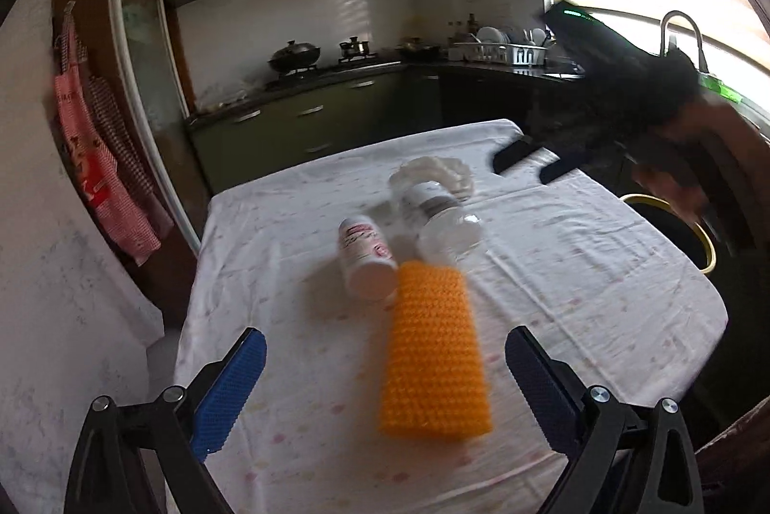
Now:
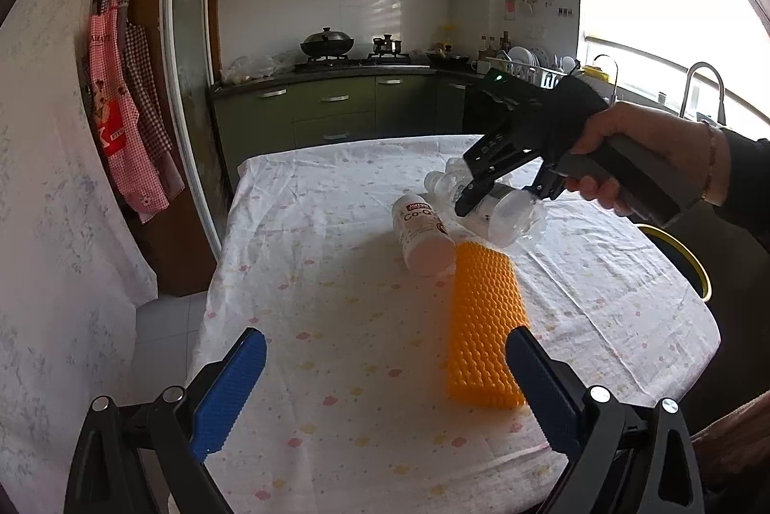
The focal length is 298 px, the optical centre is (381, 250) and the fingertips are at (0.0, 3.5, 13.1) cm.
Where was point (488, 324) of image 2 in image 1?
[425, 355]
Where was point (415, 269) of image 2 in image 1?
[360, 297]
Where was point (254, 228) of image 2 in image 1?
[218, 270]
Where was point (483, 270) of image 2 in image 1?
[425, 294]
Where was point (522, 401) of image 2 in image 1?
[474, 433]
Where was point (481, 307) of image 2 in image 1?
[418, 337]
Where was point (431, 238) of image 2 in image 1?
[366, 265]
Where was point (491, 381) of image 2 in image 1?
[425, 419]
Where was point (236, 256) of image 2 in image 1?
[202, 302]
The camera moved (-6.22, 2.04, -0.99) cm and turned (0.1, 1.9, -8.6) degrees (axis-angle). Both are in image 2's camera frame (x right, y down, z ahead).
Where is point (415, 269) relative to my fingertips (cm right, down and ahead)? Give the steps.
In image 1: (360, 297)
Lens distortion: small
Corrected for the turn = (360, 297) rotated by (-0.1, -1.9, 8.6) degrees = (343, 293)
Shift in x = 343 - 415 = -72 px
Pixels from centre = 343 - 381 = -38 px
Depth = (focal length * move right - pixels from centre * move ahead) / shift = (298 * (-6.22) - (-38) * (-0.99)) / (-72) = (-1853.56 - 37.62) / (-72) = -1891.18 / (-72) = 26.3 cm
Right of the camera = (x - centre x) * depth / focal length = (415 - 381) * 26.3 / 298 = 3.0 cm
Down from the camera = (y - centre y) * depth / focal length = (269 - 250) * 26.3 / 298 = 1.7 cm
From the fingertips = (right, down, depth) - fingertips = (3.0, 1.7, 26.3) - (0.0, 3.5, 13.1) = (3.0, -1.8, 13.2) cm
Between the fingers? no
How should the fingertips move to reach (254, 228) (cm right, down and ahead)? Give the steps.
In image 1: (218, 270)
Lens distortion: too large to triangulate
Depth ≈ 33.1 cm
Right of the camera ≈ -15.0 cm
Down from the camera ≈ -2.7 cm
From the fingertips = (right, down, depth) - fingertips = (-15.0, -2.7, 33.1) - (0.0, 3.5, 13.1) = (-15.0, -6.2, 20.0) cm
Between the fingers? no
